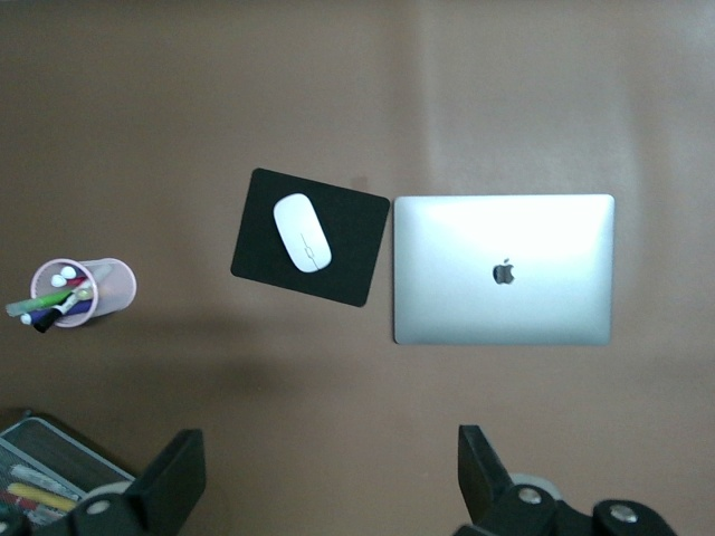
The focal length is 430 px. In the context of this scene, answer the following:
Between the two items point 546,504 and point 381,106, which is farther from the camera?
point 381,106

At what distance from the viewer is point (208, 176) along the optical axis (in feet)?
2.081

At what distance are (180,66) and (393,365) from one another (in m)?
0.536

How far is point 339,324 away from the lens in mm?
636

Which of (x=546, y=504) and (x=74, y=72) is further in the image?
(x=74, y=72)

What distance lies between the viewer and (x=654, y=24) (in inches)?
22.70

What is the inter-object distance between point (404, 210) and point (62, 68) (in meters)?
0.551

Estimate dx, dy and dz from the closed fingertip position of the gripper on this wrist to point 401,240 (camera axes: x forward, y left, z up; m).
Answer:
(0.449, -0.068, 0.108)

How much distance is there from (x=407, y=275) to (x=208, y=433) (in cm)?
39.0

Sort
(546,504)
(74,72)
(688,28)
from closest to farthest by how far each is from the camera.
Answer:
1. (546,504)
2. (688,28)
3. (74,72)

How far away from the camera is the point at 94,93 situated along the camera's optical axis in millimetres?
637

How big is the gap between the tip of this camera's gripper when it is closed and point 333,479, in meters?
0.551

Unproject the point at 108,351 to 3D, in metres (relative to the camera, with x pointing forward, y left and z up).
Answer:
(0.665, 0.390, -0.121)

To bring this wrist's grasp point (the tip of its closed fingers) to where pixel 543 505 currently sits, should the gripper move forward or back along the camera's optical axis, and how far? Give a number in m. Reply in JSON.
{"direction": "back", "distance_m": 0.064}

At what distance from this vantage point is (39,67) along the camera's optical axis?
25.19 inches

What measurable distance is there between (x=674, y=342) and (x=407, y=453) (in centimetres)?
41.2

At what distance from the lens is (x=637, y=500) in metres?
0.624

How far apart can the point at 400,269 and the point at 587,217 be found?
0.267 metres

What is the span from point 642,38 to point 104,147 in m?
0.777

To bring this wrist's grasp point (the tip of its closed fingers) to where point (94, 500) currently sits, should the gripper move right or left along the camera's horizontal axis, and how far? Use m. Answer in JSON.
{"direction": "left", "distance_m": 0.055}

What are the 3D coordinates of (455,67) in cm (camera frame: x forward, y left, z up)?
(59.9, -13.1, 28.6)

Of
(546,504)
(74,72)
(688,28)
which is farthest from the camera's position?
(74,72)

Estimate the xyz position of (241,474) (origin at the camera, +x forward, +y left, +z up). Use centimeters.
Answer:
(66.3, 18.4, -31.0)

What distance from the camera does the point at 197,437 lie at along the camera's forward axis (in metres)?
0.147

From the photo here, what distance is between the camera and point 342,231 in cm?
62.6

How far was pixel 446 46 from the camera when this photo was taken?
598mm

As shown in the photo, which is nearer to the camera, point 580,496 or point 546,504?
point 546,504
